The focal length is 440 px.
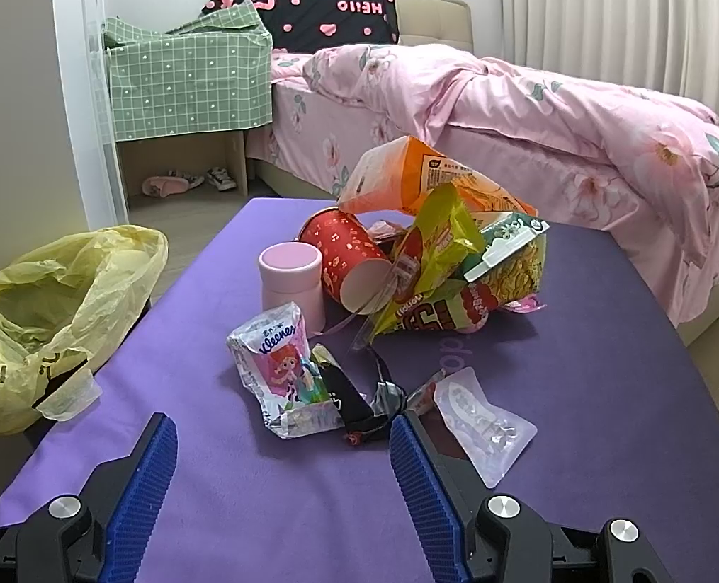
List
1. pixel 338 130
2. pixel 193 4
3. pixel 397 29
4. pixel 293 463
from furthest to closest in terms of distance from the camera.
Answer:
pixel 397 29
pixel 193 4
pixel 338 130
pixel 293 463

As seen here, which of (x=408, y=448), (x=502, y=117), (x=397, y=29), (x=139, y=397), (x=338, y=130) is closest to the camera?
(x=408, y=448)

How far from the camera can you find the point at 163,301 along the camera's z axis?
1.279 ft

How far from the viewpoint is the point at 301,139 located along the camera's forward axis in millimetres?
1540

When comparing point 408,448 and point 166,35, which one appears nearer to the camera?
point 408,448

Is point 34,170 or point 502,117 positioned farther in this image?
point 502,117

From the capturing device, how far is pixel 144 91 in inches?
60.12

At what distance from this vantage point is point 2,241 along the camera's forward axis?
1.252ft

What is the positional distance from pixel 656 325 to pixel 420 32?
94.26 inches

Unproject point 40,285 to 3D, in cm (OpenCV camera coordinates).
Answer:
(-35.9, -1.1, 40.2)

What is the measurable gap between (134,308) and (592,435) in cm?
39.0

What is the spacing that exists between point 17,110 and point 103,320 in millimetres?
269

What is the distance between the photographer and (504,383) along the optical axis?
31.8 cm

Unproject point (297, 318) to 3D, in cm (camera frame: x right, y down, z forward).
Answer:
(-4.4, 1.9, 31.1)

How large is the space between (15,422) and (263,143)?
1.803 m

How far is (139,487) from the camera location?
0.257ft

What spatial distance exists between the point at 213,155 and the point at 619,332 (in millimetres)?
2110

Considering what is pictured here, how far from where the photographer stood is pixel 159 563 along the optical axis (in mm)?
181

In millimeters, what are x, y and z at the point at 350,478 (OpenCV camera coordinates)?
(-2, 110, 244)

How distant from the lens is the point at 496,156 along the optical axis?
0.764m

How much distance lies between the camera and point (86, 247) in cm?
41.0

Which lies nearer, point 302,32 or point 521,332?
point 521,332

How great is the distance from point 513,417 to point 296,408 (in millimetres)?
149
